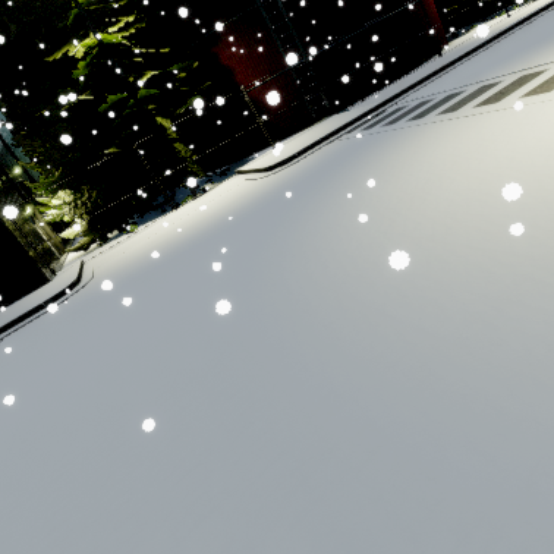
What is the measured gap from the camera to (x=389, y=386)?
378 cm

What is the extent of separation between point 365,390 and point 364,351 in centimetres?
56

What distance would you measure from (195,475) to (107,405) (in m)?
2.74

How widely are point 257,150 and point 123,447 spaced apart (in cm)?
2186

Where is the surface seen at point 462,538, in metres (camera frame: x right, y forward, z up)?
(0.99, 2.43, -1.38)

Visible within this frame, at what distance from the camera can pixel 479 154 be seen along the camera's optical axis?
749 cm

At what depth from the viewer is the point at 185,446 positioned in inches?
181

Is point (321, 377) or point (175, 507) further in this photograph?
point (321, 377)

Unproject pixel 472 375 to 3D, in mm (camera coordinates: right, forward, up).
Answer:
(1465, 3378, -736)

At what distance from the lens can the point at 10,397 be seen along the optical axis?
20.0 ft

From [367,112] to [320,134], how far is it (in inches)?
78.1

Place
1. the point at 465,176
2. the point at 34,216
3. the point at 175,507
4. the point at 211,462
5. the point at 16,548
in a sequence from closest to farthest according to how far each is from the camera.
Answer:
the point at 175,507
the point at 211,462
the point at 16,548
the point at 465,176
the point at 34,216

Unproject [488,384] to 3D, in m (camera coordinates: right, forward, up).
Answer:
(1.51, 3.22, -0.77)

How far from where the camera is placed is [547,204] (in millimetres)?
4917

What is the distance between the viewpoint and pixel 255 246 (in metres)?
9.51

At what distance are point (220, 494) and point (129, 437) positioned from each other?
197cm

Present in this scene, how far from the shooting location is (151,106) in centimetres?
2099

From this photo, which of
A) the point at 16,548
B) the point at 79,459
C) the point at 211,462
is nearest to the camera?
the point at 211,462

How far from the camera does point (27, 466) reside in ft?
20.0

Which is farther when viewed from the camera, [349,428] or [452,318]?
[452,318]

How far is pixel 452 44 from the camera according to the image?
26.0m

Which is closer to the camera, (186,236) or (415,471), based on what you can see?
(415,471)

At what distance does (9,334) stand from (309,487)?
539 inches
